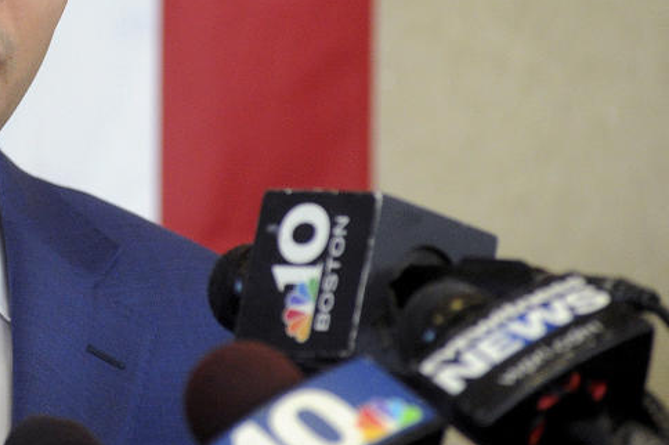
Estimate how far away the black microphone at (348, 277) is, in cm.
199.9
